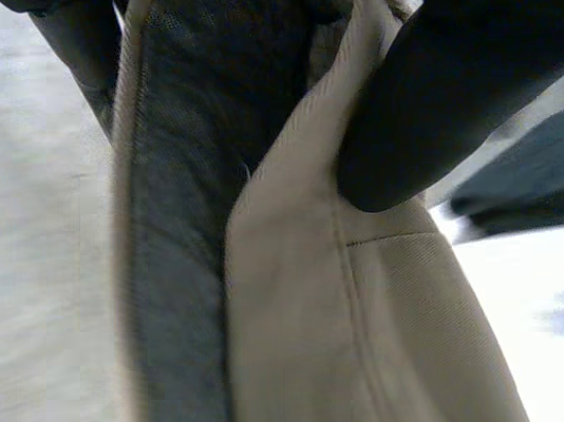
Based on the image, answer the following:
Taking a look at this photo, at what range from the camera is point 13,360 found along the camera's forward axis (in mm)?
522

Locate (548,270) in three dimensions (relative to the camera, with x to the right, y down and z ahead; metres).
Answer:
(0.282, 0.063, 0.433)

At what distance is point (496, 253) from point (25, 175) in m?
0.647

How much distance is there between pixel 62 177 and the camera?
599 millimetres

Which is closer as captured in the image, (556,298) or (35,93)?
(556,298)

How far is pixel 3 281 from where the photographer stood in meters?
0.538

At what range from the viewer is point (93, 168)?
0.621 meters

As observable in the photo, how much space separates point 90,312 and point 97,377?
0.088m

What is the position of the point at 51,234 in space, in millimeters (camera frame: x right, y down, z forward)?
(-321, 33, 575)

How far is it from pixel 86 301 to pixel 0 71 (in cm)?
35.3

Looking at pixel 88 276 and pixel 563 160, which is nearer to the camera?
pixel 563 160

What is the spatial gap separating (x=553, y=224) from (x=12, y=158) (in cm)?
71.9

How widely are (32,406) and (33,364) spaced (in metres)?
0.051

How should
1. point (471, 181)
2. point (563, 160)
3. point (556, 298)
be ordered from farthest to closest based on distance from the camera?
point (471, 181) → point (563, 160) → point (556, 298)

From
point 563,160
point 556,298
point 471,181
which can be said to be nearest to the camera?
point 556,298

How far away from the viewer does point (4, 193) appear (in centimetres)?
56.2

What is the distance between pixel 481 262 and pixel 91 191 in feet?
1.826

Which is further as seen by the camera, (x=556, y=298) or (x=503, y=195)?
(x=503, y=195)

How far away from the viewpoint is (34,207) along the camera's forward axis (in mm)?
574

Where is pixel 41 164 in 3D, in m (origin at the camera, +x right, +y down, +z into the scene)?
(-0.343, -0.067, 0.590)

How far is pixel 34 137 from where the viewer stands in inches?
23.40

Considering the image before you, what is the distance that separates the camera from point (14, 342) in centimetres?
52.7

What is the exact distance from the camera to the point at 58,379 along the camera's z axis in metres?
0.539
